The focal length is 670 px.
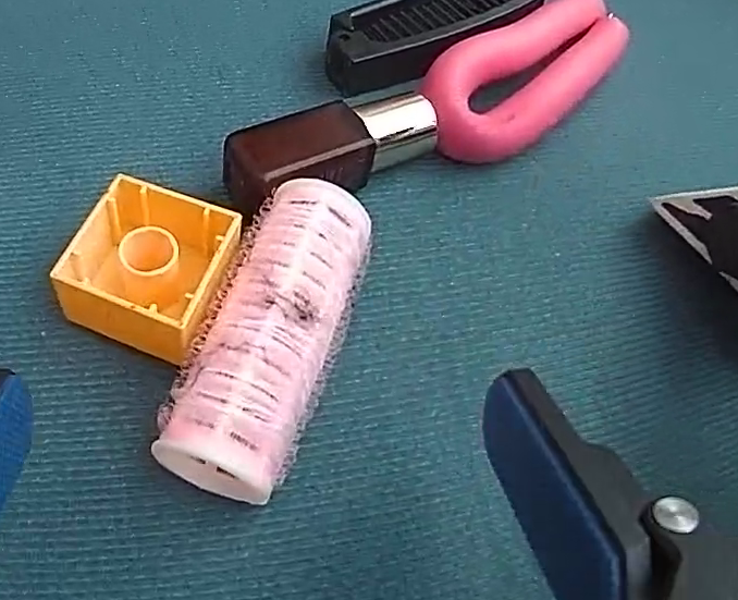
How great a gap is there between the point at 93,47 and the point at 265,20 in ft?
0.20

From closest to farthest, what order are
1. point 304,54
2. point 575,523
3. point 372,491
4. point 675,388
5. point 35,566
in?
point 575,523 → point 35,566 → point 372,491 → point 675,388 → point 304,54

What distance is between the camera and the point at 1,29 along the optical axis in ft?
0.65

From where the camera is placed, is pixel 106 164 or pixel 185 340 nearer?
pixel 185 340

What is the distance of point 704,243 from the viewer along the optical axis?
0.17m

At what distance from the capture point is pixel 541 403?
108 mm

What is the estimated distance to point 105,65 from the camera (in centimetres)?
19.4

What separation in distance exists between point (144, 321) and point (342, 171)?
2.65 inches

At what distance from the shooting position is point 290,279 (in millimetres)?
135

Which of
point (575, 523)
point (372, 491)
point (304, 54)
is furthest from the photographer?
point (304, 54)

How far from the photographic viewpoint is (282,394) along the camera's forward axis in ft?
0.41

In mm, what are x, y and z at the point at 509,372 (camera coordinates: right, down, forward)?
(25, 13, 116)

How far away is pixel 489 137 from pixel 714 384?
0.317 ft

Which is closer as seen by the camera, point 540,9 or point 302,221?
point 302,221

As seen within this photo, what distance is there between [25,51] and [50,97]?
28 mm

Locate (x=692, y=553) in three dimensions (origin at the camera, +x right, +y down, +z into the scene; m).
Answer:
(0.042, 0.033, 0.074)

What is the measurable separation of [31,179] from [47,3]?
0.09 metres

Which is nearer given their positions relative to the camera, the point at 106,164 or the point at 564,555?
the point at 564,555

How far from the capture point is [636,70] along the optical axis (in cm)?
24.2

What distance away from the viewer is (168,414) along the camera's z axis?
12.1 centimetres

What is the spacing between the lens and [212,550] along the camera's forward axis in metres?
0.13

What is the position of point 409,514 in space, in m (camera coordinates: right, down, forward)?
(0.010, 0.046, 0.139)

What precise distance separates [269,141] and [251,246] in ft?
0.11
